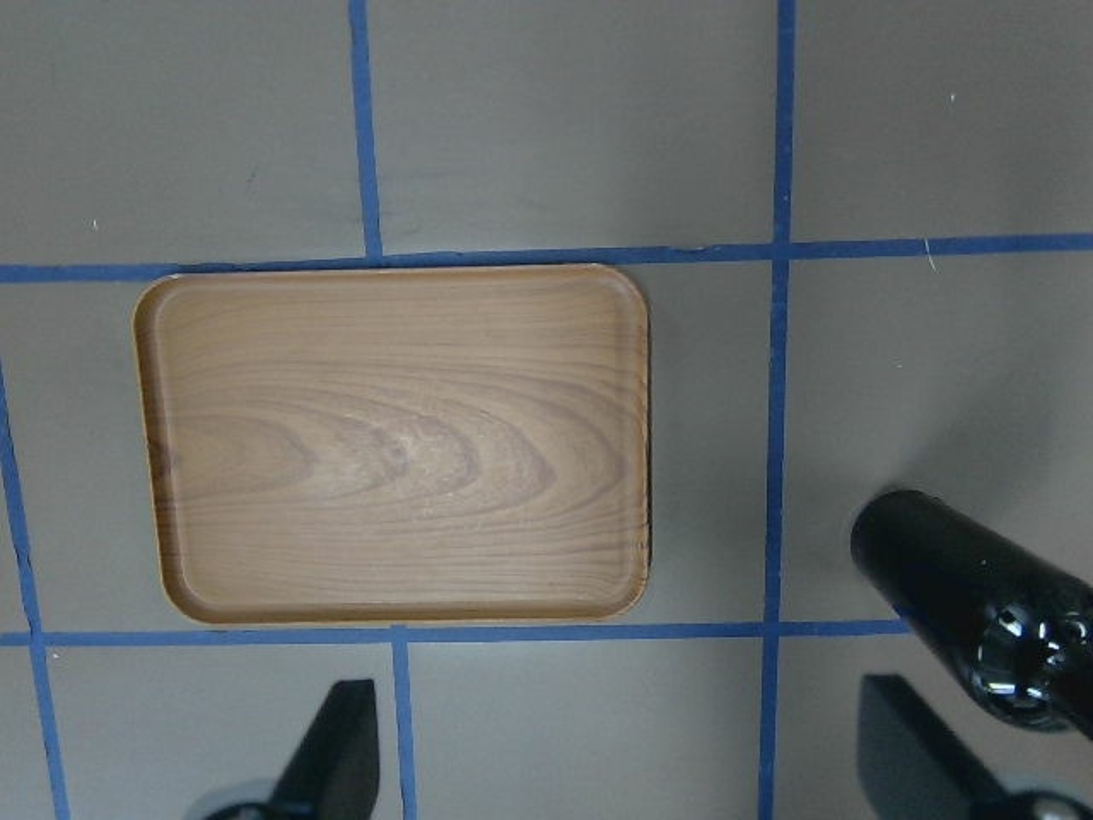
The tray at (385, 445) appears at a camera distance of 49.8 cm.
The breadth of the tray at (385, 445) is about 31.3 cm.
